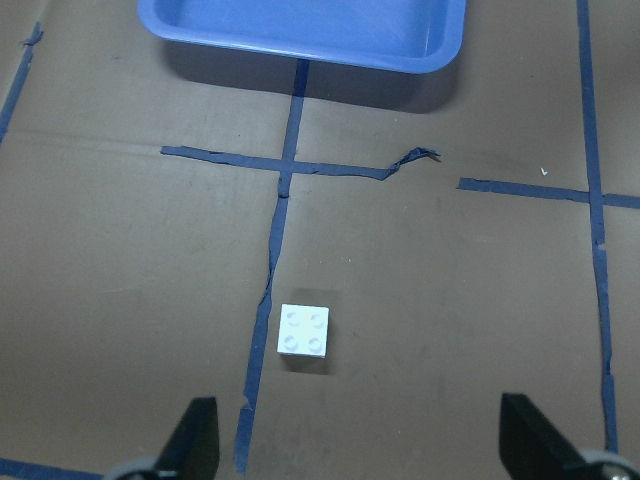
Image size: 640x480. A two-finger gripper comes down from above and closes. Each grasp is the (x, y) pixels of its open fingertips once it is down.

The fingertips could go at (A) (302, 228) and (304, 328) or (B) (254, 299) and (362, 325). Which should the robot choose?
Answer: B

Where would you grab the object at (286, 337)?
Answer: [[267, 331], [343, 333]]

